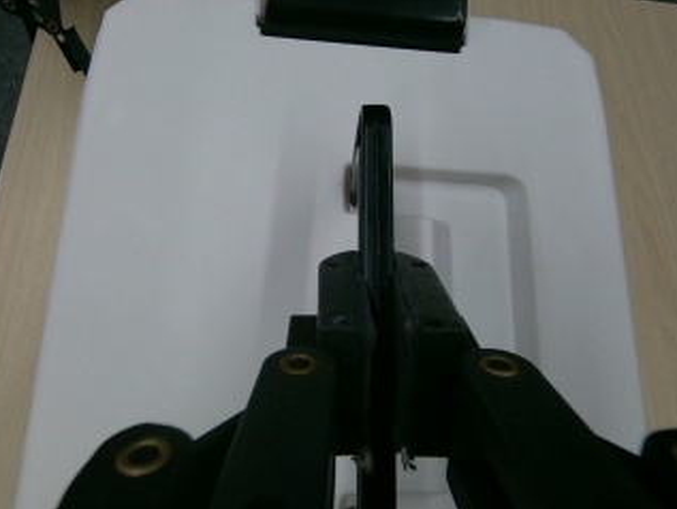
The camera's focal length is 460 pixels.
<question>how far is the point at (361, 306) from the point at (650, 225) in real life
Tell me briefly.</question>
<answer>Around 39.0 centimeters.</answer>
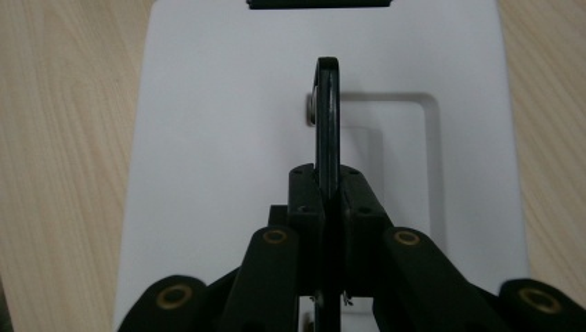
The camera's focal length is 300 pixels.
<question>how far is the point at (293, 24) from the point at (213, 266) in real life
Tell me briefly.</question>
<answer>Around 11.9 centimeters.</answer>
